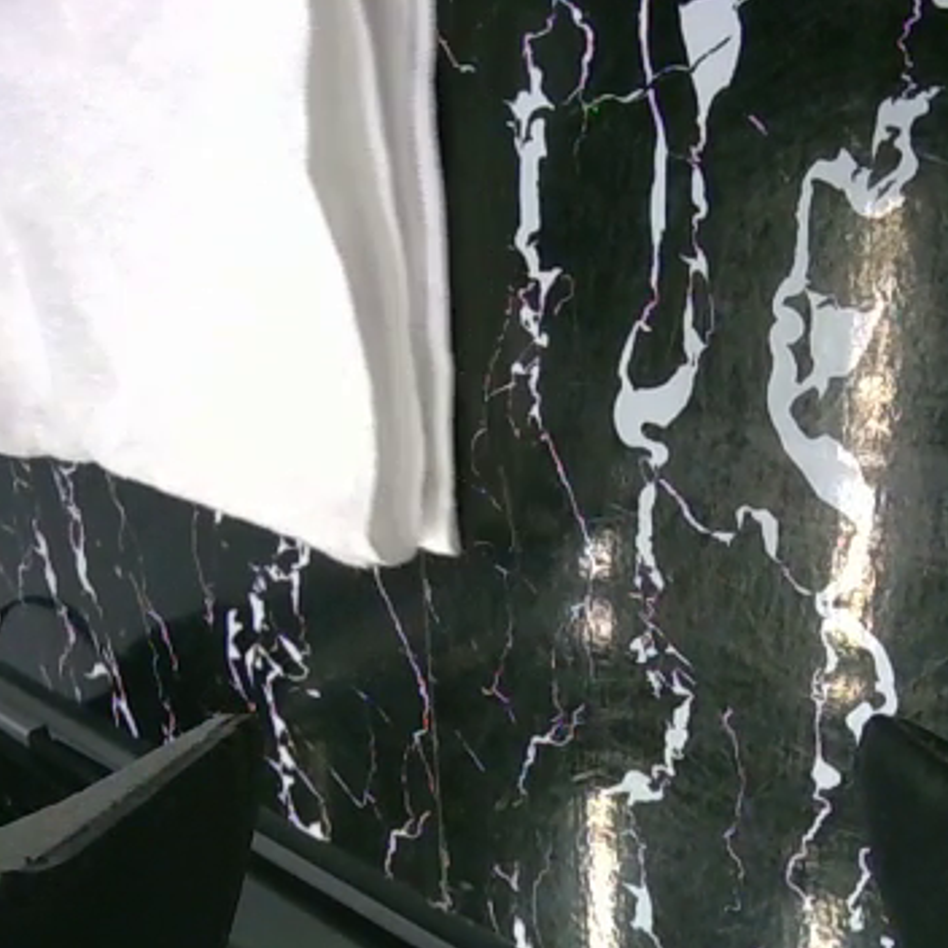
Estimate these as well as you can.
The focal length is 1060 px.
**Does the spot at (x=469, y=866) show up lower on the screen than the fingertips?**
Yes.

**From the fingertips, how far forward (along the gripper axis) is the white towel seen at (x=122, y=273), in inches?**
The along-axis distance from the fingertips to the white towel seen at (x=122, y=273) works out to 8.0 inches.

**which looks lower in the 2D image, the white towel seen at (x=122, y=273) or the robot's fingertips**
In the 2D image, the robot's fingertips appear lower than the white towel seen at (x=122, y=273).

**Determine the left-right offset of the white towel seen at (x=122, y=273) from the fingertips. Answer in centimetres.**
In the left-right direction, the white towel seen at (x=122, y=273) is displaced from the claw by 13.5 centimetres left.

